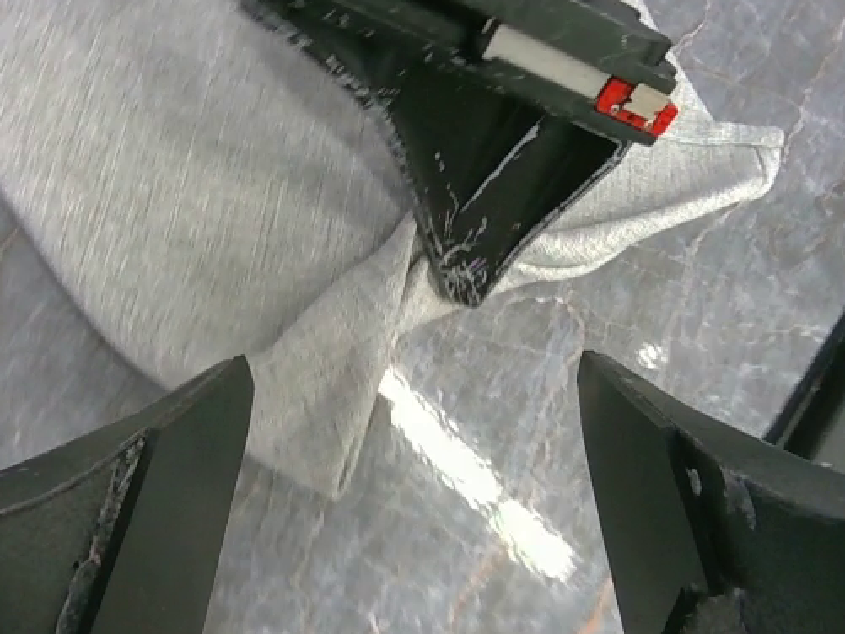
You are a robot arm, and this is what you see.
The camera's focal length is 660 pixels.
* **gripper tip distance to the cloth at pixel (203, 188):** 11cm.
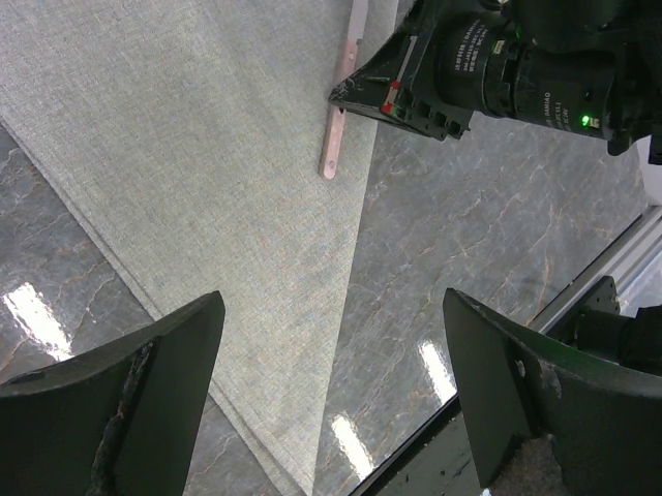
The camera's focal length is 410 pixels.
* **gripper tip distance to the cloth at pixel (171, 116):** 21cm.
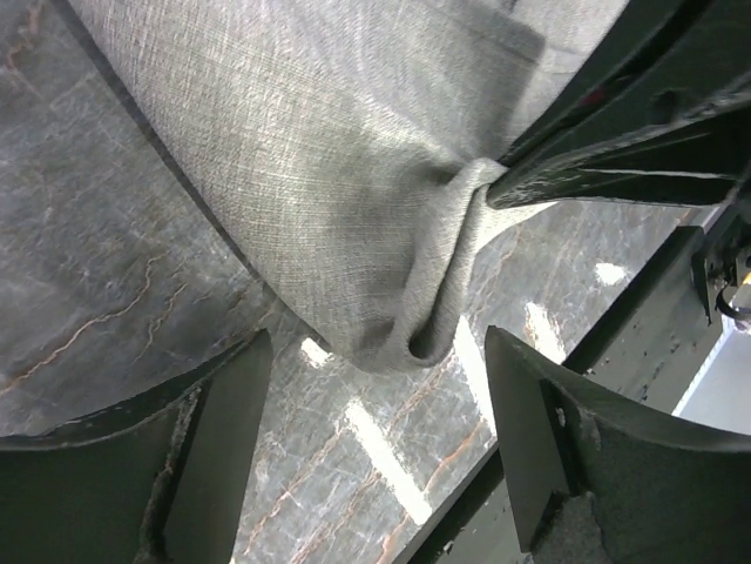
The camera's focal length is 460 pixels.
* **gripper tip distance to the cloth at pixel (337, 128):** 7cm.
